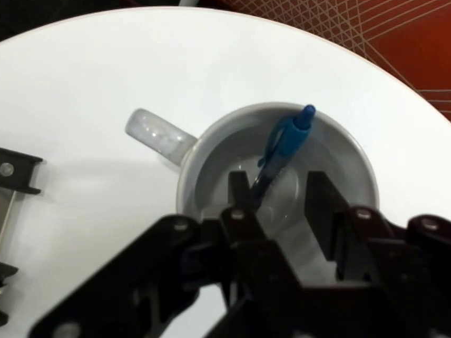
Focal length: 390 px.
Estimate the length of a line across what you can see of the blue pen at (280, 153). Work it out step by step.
True span ≈ 1.4 cm
Edge pixels: (266, 144), (289, 160)
Span in pixels = √((289 - 266)² + (160 - 144)²) = 28 px
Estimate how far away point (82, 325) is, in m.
0.08
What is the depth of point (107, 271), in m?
0.10
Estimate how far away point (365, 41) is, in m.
0.60
